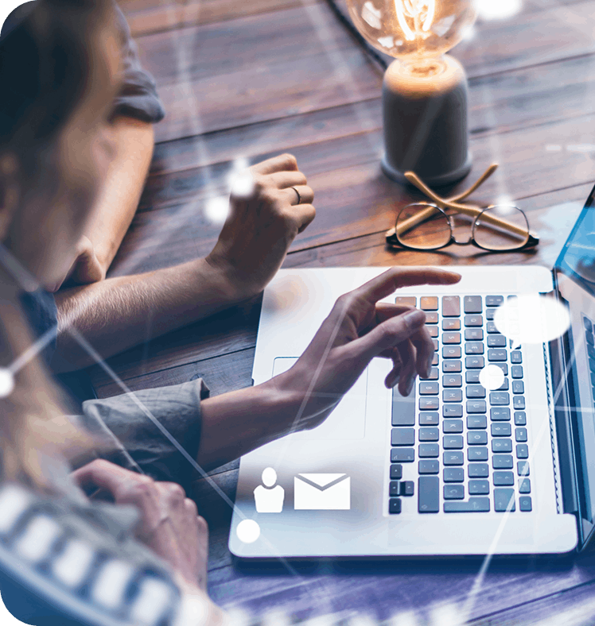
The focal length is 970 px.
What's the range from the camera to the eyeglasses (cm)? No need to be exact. approx. 95 cm
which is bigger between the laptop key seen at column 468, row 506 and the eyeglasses the eyeglasses
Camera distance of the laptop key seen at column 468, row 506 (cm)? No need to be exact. approx. 75 cm
